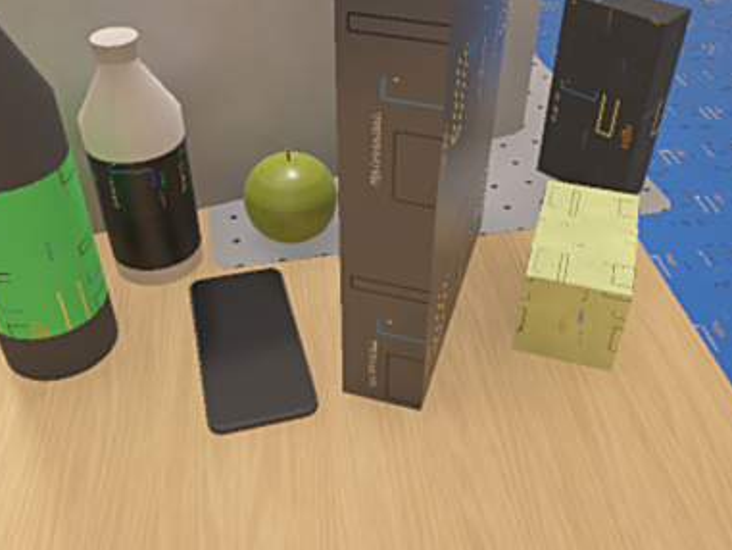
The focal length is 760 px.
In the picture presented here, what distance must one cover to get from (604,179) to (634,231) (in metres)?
0.15

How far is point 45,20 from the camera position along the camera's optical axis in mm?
517

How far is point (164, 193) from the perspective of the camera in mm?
540

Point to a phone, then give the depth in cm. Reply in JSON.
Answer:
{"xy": [250, 352], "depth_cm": 52.2}

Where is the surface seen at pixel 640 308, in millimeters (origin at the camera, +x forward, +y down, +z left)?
(569, 25, -207)

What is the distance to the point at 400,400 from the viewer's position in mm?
492

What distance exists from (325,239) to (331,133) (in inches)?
4.12

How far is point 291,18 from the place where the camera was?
59.0cm

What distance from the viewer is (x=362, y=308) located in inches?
17.71

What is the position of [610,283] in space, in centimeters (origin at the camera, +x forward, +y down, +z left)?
(48.3, 0.5, -15.6)

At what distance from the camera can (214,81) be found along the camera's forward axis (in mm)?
595

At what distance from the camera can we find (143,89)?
0.50m

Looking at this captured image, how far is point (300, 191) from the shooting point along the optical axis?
58.0cm
